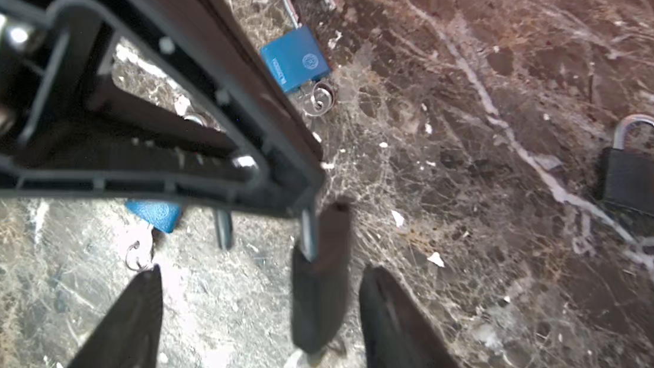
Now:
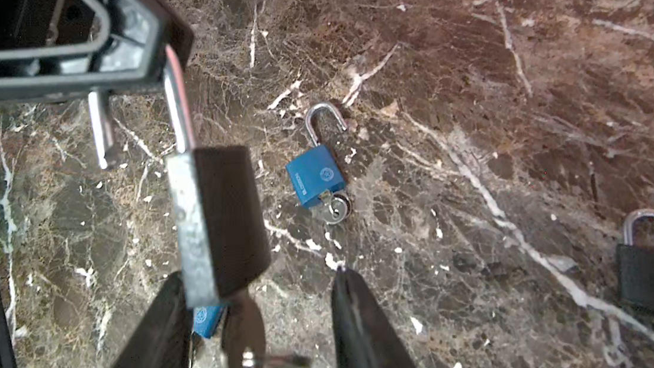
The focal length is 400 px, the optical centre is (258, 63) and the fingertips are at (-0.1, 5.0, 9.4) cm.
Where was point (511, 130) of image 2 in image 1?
[516, 22]
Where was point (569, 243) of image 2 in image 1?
[557, 143]
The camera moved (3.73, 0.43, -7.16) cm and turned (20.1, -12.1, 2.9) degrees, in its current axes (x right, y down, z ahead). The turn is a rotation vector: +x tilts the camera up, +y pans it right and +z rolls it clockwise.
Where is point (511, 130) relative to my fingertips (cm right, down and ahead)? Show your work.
Same point in image 1: (516, 22)
Lens distortion: small
With the camera's turn undone = (516, 22) rotated by (-20.1, 12.1, -2.9) degrees = (666, 152)
Shift in x = 666 - 511 = 155 px
Pixels from centre = 666 - 258 = 408 px
Depth = (focal length × move right - pixels from centre × move ahead) / shift = (400 × 3.73 - 408 × (-7.16)) / 155 = (1492 - (-2921.28)) / 155 = 4413.28 / 155 = 28.5 cm
Right of the camera ≈ 18.1 cm
Down from the camera ≈ 4.4 cm
Offset = (right, down, depth) - fingertips = (18.1, 4.4, 28.5) - (-0.1, 5.0, 9.4) = (18.2, -0.6, 19.1) cm
Between the fingers? no
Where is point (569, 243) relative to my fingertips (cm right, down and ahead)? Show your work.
Same point in image 1: (557, 143)
Lens distortion: small
With the camera's turn undone = (557, 143) rotated by (-20.1, 12.1, -2.9) degrees = (798, 325)
Shift in x = 798 - 569 = 229 px
Pixels from centre = 798 - 258 = 540 px
Depth = (focal length × move right - pixels from centre × move ahead) / shift = (400 × 3.73 - 540 × (-7.16)) / 229 = (1492 - (-3866.4)) / 229 = 5358.4 / 229 = 23.4 cm
Right of the camera ≈ 18.3 cm
Down from the camera ≈ 9.9 cm
Offset = (right, down, depth) - fingertips = (18.3, 9.9, 23.4) - (-0.1, 5.0, 9.4) = (18.4, 4.9, 14.0) cm
Between the fingers? no
